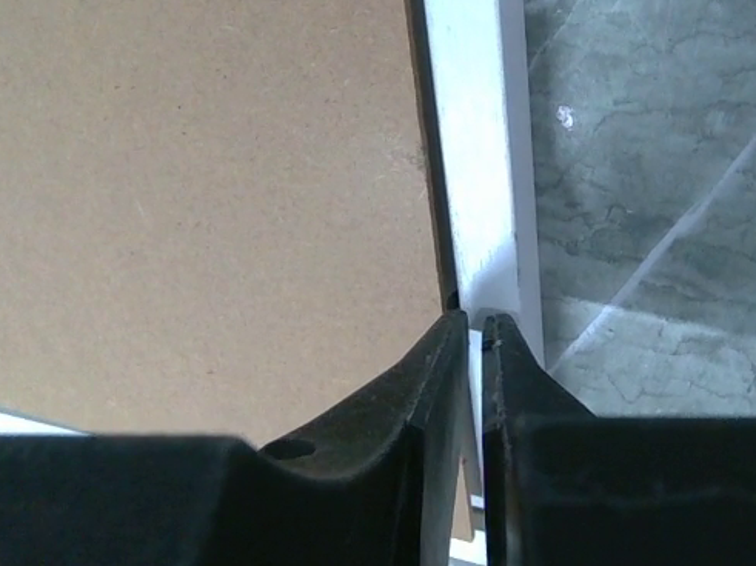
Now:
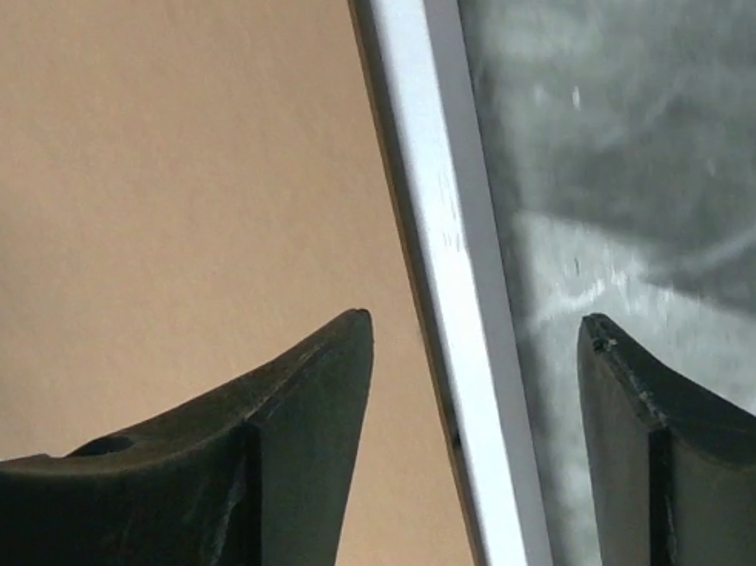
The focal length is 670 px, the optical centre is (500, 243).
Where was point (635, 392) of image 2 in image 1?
on the gripper
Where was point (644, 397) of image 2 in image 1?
on the gripper
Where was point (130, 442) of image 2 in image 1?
on the gripper
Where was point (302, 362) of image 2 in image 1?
on the gripper
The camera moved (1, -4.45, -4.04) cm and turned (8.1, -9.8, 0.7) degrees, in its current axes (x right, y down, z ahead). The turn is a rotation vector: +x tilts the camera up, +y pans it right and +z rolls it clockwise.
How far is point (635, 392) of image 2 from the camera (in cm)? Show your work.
Same point in image 1: it moves with the camera, so can't triangulate
Depth by eye: about 9.4 cm
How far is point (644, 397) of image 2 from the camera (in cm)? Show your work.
Same point in image 1: it moves with the camera, so can't triangulate
Depth by eye: about 9.2 cm
